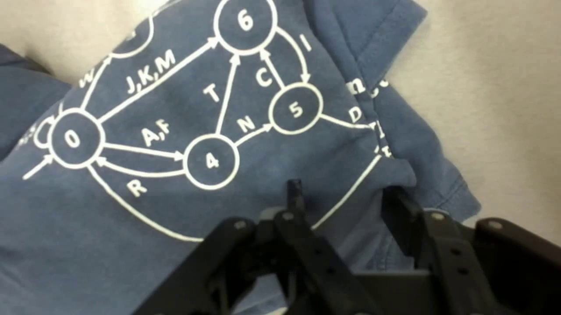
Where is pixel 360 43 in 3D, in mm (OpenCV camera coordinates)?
(39, -57, 159)

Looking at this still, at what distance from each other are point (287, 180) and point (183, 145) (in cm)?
5.4

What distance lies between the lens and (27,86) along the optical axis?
0.17m

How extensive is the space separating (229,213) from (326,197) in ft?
0.17

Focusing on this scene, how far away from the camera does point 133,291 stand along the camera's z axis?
16.7 cm

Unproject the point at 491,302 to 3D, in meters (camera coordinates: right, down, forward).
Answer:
(0.048, 0.033, 0.074)

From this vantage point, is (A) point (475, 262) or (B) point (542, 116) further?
(B) point (542, 116)

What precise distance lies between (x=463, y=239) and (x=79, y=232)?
16.7 cm

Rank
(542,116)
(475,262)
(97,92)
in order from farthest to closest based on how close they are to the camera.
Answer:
(542,116) > (97,92) > (475,262)

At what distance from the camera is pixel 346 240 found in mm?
175

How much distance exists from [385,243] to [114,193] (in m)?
0.14

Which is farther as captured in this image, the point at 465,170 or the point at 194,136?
the point at 465,170

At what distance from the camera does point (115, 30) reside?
189 mm

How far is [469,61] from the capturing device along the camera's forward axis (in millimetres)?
176

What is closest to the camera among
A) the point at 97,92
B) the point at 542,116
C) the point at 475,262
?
the point at 475,262

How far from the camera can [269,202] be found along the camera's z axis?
0.16m

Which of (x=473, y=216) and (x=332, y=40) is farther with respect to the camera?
(x=473, y=216)

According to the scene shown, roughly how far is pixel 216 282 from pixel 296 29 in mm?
110

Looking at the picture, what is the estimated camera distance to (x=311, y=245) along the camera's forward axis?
10.0 centimetres

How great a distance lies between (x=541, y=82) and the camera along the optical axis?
0.17 metres

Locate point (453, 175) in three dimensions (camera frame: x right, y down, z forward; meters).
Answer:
(0.097, 0.010, 0.182)

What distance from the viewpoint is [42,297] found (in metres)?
0.17

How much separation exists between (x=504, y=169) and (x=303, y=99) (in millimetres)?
130
